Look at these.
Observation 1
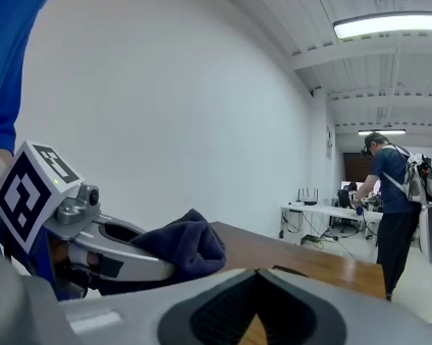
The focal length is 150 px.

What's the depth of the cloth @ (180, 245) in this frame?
The cloth @ (180, 245) appears at a camera distance of 15.2 cm.
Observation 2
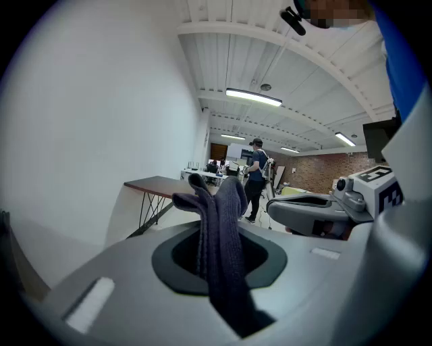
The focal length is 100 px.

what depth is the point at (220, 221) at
The point at (220, 221) has a depth from the camera of 7.7 cm.
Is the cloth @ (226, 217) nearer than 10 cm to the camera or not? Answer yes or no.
yes
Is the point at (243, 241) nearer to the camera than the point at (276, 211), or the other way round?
When the point at (276, 211) and the point at (243, 241) are compared by distance to the camera, the closer is the point at (243, 241).
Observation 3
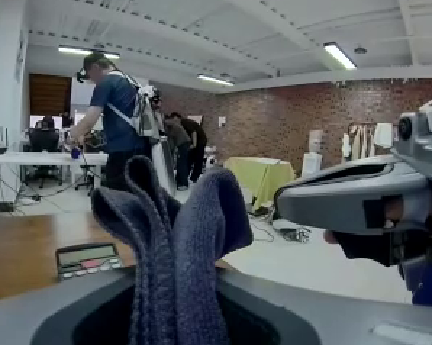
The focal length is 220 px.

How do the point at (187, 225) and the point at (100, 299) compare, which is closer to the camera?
Between the point at (187, 225) and the point at (100, 299), the lens is nearest to the point at (100, 299).
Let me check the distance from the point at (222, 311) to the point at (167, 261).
The distance of the point at (222, 311) from the point at (167, 261) is about 2.8 cm.
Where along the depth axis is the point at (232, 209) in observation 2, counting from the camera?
Measured from the camera, the point at (232, 209) in observation 2 is 8.8 cm away.
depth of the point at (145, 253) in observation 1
The camera sees the point at (145, 253) in observation 1 at a depth of 14.9 cm.
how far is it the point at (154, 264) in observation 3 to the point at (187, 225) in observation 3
In the real scene, the point at (154, 264) in observation 3 and the point at (187, 225) in observation 3 are separated by 2.3 cm, point to point.
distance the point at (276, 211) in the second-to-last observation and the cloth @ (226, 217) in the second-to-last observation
The straight-line distance between the point at (276, 211) in the second-to-last observation and the cloth @ (226, 217) in the second-to-last observation is 7.8 cm.
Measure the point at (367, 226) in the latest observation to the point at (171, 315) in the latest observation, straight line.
Measured in 3D, the distance from the point at (367, 226) in the latest observation to the point at (171, 315) in the latest observation is 12.3 cm.
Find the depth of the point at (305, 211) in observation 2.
Relative to the camera, the point at (305, 211) in observation 2 sits at a depth of 8.5 cm.
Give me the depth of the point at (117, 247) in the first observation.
The depth at the point at (117, 247) in the first observation is 13.6 cm.
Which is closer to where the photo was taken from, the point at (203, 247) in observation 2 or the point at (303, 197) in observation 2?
Of the point at (303, 197) in observation 2 and the point at (203, 247) in observation 2, the one nearer the lens is the point at (203, 247) in observation 2.
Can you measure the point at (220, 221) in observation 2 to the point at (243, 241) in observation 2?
The direct distance between the point at (220, 221) in observation 2 and the point at (243, 241) in observation 2 works out to 2.3 cm.
